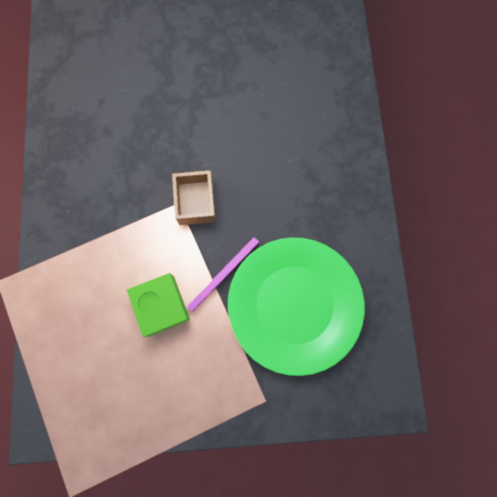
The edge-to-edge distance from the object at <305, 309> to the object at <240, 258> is 0.8 centimeters.
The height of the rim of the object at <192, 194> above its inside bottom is 4.3 centimeters.
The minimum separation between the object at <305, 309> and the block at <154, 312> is 7.5 centimeters.
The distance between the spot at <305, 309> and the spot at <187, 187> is 34.1 centimeters.
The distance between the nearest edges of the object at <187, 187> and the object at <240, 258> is 8.0 centimeters.
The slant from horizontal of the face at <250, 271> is 22°.
